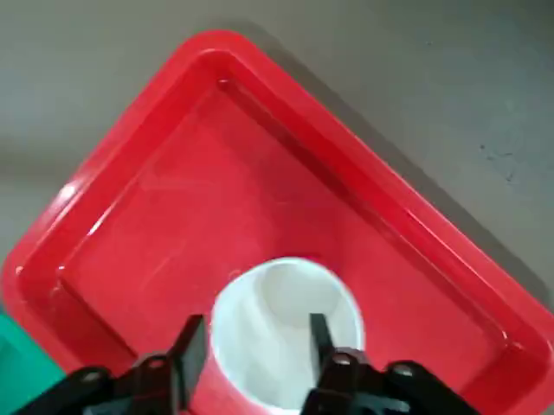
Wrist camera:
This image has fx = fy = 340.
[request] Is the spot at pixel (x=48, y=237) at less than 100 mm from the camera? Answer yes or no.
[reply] no
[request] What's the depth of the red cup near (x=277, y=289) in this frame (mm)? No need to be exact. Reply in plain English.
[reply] Roughly 211 mm from the viewpoint.
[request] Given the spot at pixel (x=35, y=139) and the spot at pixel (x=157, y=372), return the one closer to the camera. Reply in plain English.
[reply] The spot at pixel (x=157, y=372), by the look of it.
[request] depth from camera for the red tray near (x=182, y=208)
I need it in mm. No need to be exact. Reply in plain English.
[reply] That's 259 mm.
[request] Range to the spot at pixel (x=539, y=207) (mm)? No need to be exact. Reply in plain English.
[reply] 233 mm or so.
